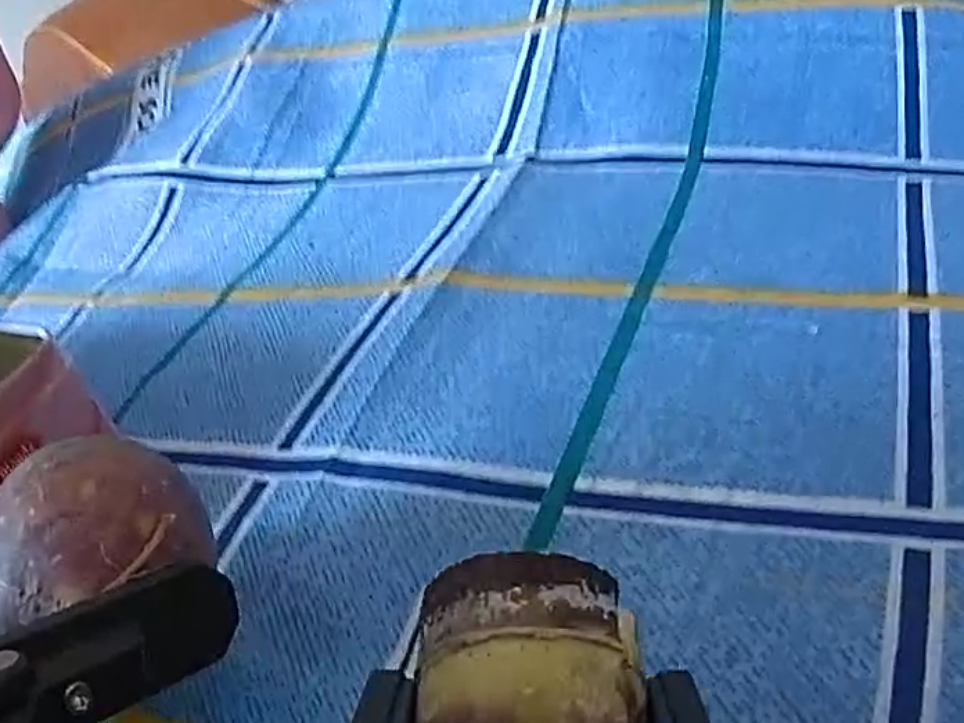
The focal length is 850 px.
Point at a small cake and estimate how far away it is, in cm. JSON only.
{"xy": [521, 684], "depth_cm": 10.3}
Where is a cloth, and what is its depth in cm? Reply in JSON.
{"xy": [930, 405], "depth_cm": 18.0}
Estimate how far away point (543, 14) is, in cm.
32.8
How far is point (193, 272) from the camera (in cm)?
31.9
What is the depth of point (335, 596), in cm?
17.8
